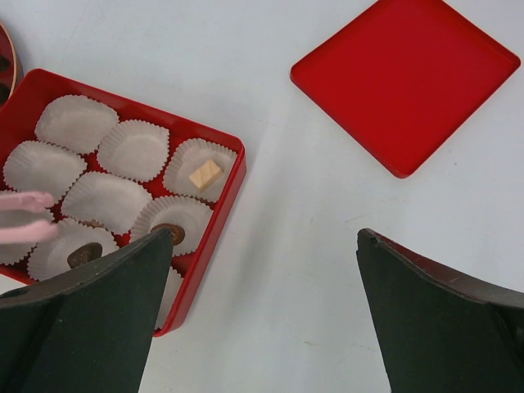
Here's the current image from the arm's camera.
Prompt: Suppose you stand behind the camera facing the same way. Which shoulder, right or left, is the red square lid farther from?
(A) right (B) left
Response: B

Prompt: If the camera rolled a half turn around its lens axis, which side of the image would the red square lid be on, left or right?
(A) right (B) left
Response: B

